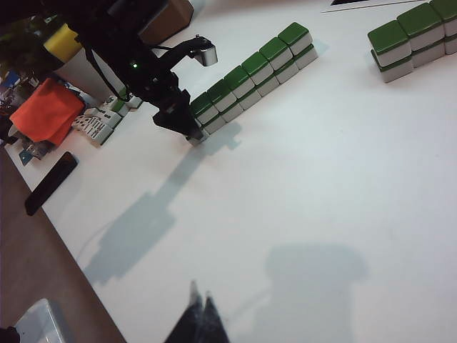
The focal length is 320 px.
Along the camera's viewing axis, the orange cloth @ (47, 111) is 845 mm out.
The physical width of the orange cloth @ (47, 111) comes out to 163 mm.
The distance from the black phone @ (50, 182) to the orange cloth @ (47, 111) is 221 mm.
